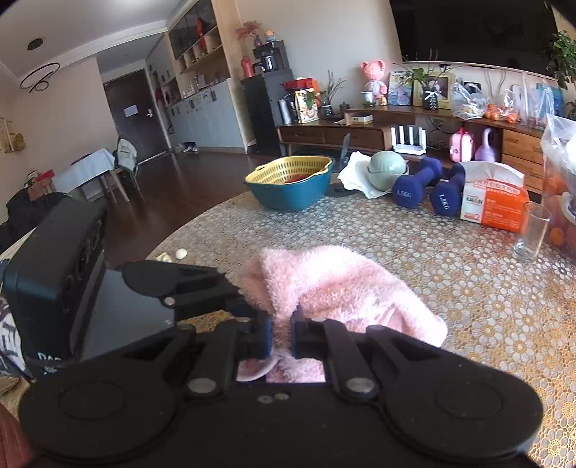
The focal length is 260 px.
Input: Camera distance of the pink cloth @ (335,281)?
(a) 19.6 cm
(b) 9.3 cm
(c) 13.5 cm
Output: c
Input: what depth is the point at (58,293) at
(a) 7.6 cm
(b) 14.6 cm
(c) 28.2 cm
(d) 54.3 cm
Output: a
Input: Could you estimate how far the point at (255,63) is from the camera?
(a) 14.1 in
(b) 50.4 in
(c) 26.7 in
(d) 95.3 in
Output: d
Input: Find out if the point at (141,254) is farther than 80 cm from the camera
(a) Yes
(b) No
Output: a
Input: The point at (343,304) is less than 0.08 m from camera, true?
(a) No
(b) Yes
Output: a
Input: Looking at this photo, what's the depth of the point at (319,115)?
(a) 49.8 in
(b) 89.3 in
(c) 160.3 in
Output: b
